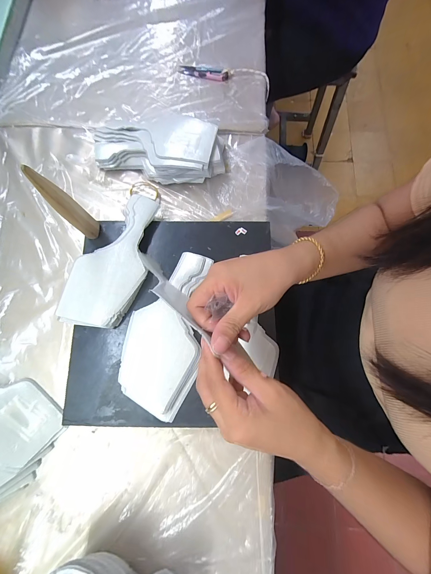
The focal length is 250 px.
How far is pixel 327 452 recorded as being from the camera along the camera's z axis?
206 mm

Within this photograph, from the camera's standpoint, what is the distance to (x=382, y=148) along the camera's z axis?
1.341m

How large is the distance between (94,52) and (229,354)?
26.23 inches

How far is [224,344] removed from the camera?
21.6cm

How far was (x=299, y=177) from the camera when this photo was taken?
505 millimetres

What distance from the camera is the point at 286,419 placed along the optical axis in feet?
0.647

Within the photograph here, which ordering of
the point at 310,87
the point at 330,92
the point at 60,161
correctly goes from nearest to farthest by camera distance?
the point at 60,161
the point at 310,87
the point at 330,92

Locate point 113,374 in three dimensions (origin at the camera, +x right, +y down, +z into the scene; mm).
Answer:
(-145, 123, 350)

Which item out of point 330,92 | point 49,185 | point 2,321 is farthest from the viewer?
point 330,92

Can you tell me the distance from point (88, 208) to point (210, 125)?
25.0 cm

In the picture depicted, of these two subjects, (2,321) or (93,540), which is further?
(2,321)

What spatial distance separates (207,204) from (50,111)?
0.358 meters

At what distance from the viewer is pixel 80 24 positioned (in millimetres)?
528

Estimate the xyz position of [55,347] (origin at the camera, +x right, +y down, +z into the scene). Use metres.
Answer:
(-0.248, 0.093, 0.382)

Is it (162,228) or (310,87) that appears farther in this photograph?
(310,87)

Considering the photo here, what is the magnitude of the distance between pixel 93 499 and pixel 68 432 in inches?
3.67

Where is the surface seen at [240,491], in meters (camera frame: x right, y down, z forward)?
(0.034, 0.276, 0.335)

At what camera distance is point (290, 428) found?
196 millimetres

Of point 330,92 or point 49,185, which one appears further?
point 330,92

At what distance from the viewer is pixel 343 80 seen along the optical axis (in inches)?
30.50

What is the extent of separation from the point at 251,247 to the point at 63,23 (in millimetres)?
652

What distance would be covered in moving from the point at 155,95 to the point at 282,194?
1.054 ft

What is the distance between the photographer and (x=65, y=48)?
51.1 centimetres
